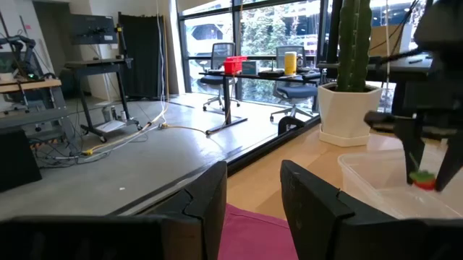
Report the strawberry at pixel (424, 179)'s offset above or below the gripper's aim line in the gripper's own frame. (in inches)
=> You'd move 3.9in down.
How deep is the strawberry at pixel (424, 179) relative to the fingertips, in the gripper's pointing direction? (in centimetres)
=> Close to 15.8cm.
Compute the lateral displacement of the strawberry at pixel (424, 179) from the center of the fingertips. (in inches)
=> It comes to 9.0in to the right.
